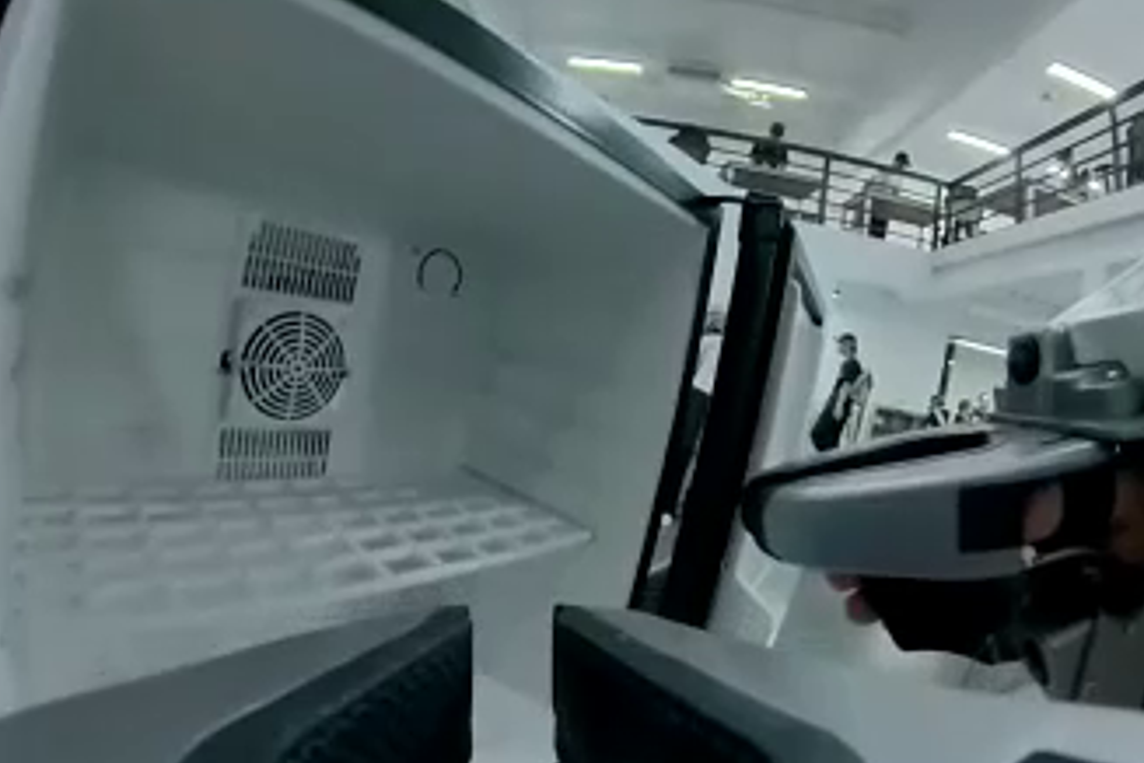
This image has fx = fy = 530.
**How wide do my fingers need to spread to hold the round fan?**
0.079 m

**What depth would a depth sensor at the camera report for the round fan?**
0.364 m

